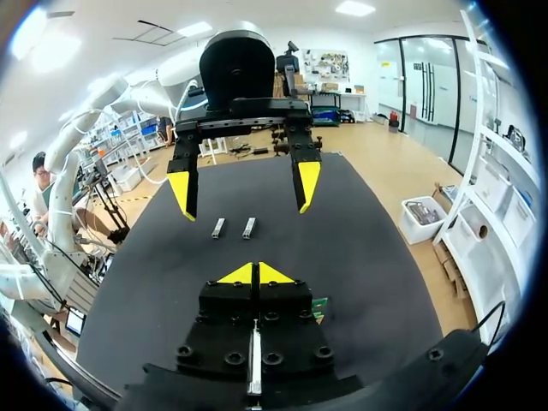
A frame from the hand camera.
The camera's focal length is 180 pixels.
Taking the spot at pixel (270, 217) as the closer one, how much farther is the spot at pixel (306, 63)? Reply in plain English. Something like 8 feet.
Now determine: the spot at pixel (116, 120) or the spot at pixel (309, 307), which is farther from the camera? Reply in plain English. It's the spot at pixel (116, 120).
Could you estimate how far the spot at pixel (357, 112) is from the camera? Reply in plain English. I'd estimate 10 feet.
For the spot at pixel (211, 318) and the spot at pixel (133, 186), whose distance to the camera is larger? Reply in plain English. the spot at pixel (133, 186)
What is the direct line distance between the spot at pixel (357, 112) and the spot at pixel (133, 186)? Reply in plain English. That's roughly 15 feet.
